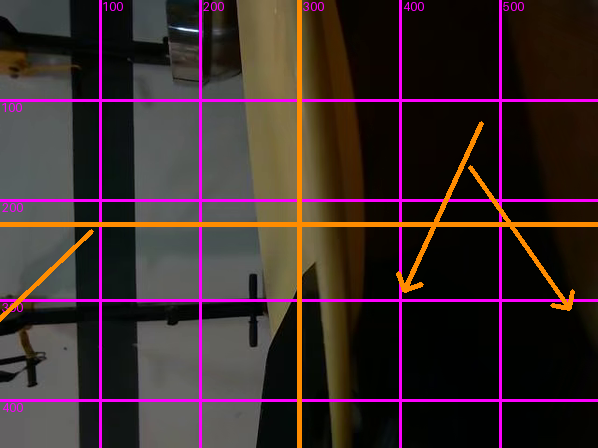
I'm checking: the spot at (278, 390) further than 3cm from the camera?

Yes.

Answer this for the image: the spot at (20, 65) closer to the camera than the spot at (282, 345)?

No.

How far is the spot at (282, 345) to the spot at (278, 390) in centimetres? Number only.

0.9

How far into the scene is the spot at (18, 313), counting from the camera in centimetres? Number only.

90.1

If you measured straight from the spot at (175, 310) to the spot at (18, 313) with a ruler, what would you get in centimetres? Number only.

36.3

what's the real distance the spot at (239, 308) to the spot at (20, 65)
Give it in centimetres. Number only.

81.1

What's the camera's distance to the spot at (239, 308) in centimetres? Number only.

100.4

